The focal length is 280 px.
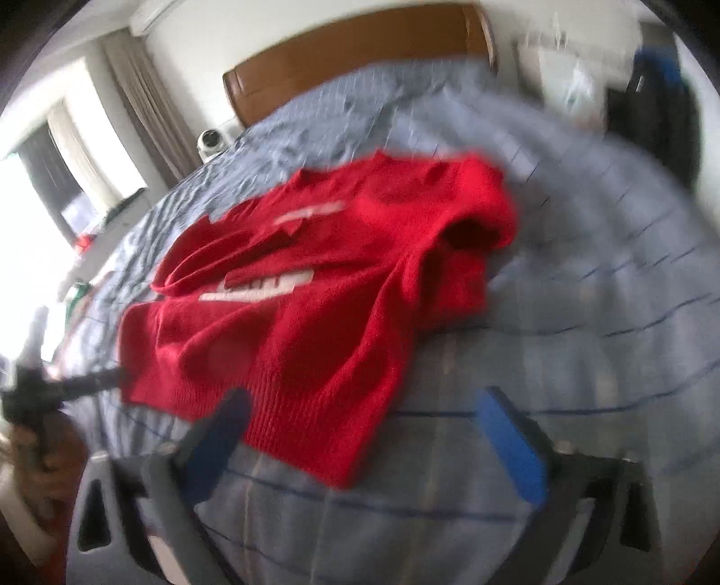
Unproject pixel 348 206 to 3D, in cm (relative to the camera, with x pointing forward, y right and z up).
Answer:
(26.8, -1.5, 10.5)

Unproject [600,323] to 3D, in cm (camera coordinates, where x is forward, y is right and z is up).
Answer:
(12.3, 14.5, -0.8)

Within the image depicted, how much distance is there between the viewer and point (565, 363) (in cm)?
11.8

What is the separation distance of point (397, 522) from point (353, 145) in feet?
1.627

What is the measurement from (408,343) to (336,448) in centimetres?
6.5

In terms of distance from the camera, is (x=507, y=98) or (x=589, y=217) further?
(x=507, y=98)

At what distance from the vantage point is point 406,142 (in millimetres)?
377

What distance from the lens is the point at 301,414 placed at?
14.0cm

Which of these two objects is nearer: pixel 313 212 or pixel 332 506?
pixel 332 506

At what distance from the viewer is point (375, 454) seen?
0.123m

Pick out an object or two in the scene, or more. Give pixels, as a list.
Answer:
- wooden headboard (360, 59)

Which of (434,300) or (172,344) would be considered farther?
(172,344)

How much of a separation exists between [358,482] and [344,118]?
0.955 m

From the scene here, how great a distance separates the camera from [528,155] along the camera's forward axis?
24.6 centimetres

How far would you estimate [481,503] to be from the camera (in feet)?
0.303

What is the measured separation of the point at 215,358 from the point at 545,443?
190 millimetres

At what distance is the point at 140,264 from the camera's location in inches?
17.44

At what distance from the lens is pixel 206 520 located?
0.377 feet
